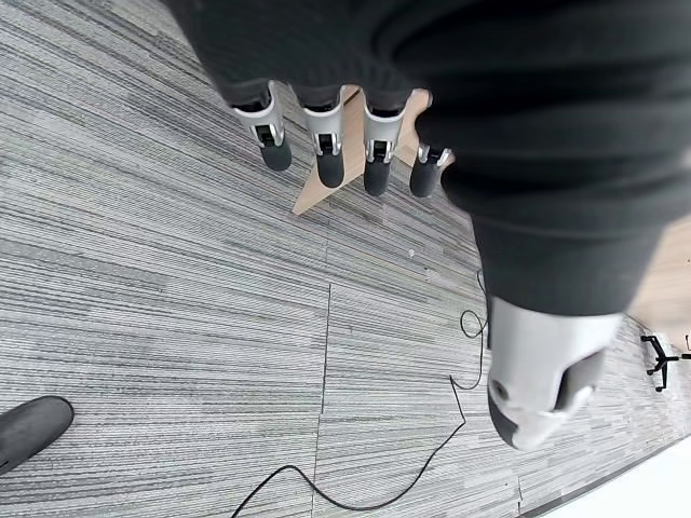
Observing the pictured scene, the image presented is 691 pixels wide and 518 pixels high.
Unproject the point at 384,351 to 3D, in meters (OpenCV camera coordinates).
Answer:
(0.089, 0.205, 0.936)

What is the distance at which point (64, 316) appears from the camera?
19.35 inches

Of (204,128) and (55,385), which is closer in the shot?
(55,385)

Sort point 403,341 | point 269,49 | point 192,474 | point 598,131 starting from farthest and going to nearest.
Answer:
point 403,341, point 192,474, point 269,49, point 598,131

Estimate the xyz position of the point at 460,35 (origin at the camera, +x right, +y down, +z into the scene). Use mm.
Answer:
(16, -36, 50)

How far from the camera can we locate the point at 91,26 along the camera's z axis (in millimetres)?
591

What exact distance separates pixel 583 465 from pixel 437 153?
226.7 cm

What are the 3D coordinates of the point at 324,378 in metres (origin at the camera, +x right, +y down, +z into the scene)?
(-0.066, 0.233, 0.781)

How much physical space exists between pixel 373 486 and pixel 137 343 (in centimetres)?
61.8

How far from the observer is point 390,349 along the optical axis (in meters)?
0.953

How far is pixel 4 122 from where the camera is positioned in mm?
490

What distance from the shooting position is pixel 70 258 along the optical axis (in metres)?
0.511

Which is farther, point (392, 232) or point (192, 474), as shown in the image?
point (392, 232)

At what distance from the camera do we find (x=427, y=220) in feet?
4.059

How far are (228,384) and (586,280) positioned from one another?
66.4 centimetres

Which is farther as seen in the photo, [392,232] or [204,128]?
[392,232]

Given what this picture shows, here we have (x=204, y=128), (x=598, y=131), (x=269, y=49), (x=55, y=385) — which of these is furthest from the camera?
(x=204, y=128)

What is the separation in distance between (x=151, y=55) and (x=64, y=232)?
39.1 cm

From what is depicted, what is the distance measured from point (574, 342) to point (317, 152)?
0.143 meters

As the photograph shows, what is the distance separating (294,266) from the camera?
2.578ft

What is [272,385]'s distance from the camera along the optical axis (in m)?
0.691

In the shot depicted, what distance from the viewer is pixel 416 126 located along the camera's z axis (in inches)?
2.72

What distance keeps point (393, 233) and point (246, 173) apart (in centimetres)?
50.3
